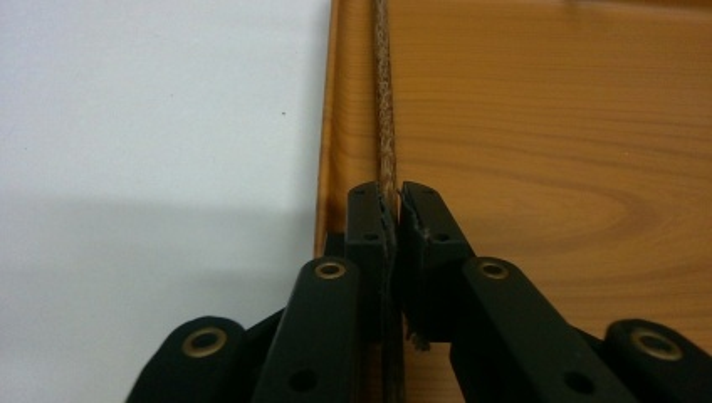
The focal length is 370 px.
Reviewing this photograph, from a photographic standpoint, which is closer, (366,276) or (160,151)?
(366,276)

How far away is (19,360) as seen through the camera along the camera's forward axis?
9.3 cm

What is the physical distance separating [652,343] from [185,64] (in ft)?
0.57

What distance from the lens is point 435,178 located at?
0.13 metres

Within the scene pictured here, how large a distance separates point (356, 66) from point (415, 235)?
0.10 m

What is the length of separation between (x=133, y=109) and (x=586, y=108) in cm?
18.6

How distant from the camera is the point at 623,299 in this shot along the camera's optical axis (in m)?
0.11

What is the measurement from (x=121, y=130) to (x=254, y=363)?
113 mm

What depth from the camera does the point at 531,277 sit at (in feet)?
0.38

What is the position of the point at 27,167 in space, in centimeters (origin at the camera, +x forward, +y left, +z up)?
(12.2, 11.1, 1.2)

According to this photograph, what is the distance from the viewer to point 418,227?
0.08 meters

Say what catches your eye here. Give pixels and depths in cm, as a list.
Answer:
- thin brown chopstick [383, 126]: 13.6 cm

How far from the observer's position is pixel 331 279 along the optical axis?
6.9 cm

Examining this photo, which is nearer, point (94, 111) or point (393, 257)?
point (393, 257)

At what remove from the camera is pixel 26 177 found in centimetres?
12.0

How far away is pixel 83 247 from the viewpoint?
0.11 metres

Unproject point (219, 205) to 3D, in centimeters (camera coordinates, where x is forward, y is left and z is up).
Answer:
(12.1, 4.6, -0.1)

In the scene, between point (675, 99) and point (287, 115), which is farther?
point (675, 99)
